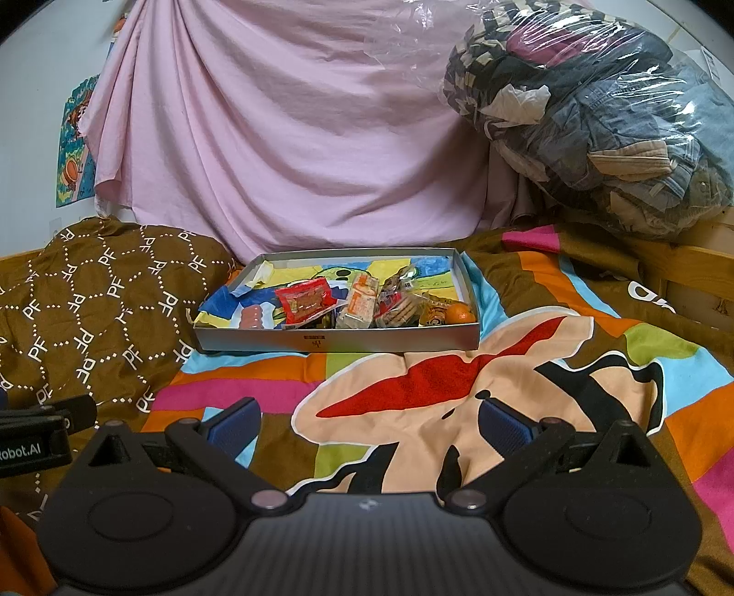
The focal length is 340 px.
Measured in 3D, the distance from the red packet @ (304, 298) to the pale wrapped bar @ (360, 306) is 97 mm.
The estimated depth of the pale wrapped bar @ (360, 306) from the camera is 393 mm.
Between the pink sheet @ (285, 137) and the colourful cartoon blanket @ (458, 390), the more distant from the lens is the pink sheet.
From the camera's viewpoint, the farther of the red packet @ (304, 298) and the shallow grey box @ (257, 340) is the red packet.
